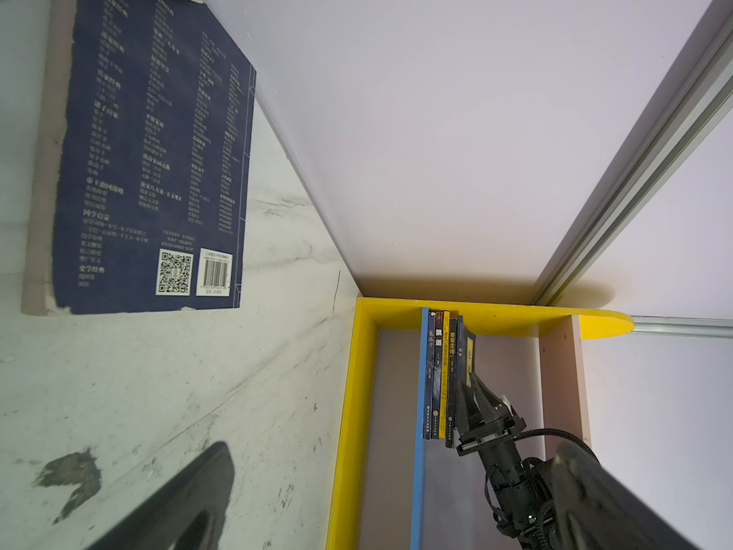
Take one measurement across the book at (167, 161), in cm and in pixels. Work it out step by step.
Actual size ≈ 13.1 cm
Endpoints: (37, 153), (248, 167)
Apparent size = √((248 - 37)² + (167 - 153)²) = 211 px
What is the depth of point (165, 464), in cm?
20.3
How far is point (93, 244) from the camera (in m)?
0.150
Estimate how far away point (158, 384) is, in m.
0.197
